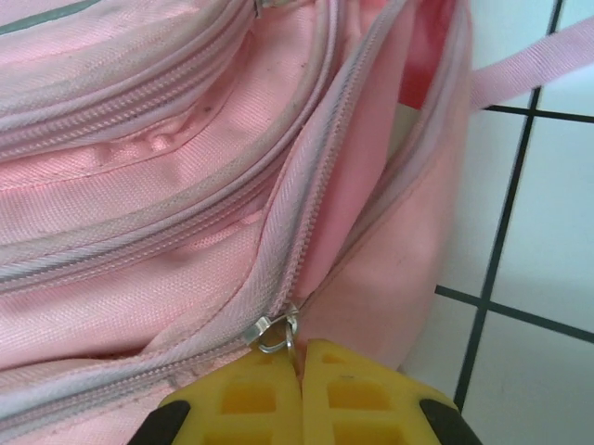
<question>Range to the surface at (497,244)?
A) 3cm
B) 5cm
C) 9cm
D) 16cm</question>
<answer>D</answer>
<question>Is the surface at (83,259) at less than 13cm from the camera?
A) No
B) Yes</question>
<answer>B</answer>
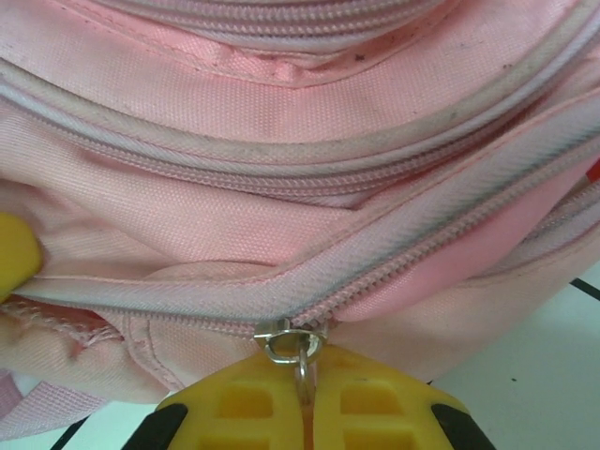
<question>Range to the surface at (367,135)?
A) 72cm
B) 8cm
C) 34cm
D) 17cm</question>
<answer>B</answer>
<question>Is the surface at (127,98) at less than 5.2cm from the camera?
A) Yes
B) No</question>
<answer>B</answer>
